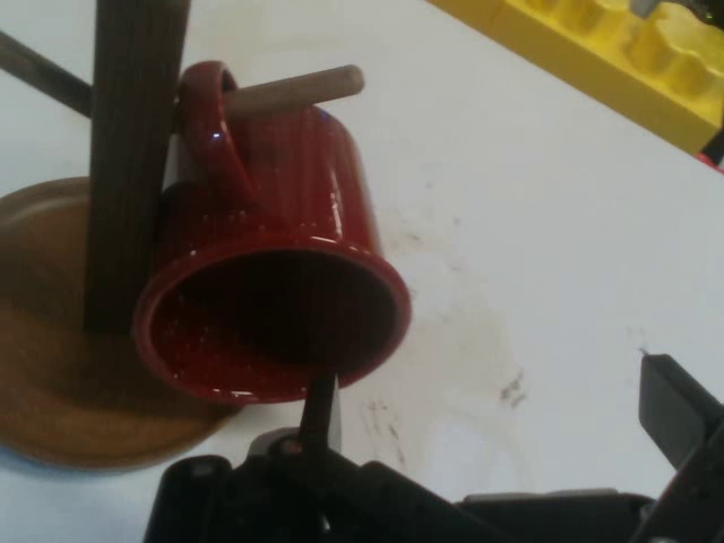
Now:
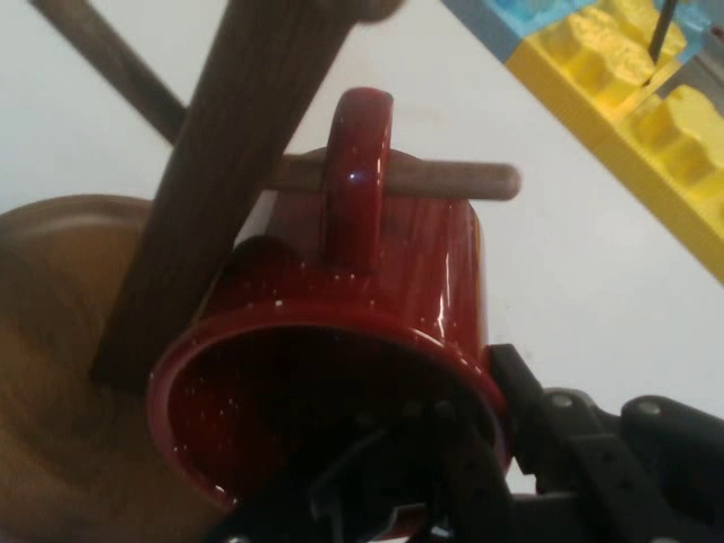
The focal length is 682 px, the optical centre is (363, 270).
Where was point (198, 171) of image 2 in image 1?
[114, 132]
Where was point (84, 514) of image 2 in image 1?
[114, 430]
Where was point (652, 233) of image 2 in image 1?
[546, 89]
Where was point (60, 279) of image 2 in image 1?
[34, 259]
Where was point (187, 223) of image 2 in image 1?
[119, 176]
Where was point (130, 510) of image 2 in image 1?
[150, 419]
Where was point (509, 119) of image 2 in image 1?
[394, 18]
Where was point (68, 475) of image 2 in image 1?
[92, 405]
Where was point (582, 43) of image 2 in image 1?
out of view
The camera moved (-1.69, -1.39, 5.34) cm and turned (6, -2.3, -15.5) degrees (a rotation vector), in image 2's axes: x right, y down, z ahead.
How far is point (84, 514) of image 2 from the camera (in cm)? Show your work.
Same point in image 1: (114, 430)
Lens distortion: small
Corrected for the turn = (114, 430) rotated by (-6, 2.3, 15.5) degrees = (95, 433)
Shift in y = 433 - 514 = -81 px
Pixels from centre = 433 - 270 = 163 px
Depth = (focal length · move down - pixels from centre · move ahead) / shift = (682 · (-1.39) - 163 · 5.34) / (-81) = (-947.98 - 870.42) / (-81) = -1818.4 / (-81) = 22.4 cm
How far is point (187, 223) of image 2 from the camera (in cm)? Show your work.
Same point in image 1: (119, 176)
Lens distortion: small
Corrected for the turn = (119, 176) rotated by (-6, 2.3, 15.5) degrees = (176, 192)
Shift in y = 192 - 223 = -31 px
Pixels from centre = 192 - 270 = -78 px
Depth = (focal length · move down - pixels from centre · move ahead) / shift = (682 · (-1.39) - (-78) · 5.34) / (-31) = (-947.98 - (-416.52)) / (-31) = -531.46 / (-31) = 17.1 cm
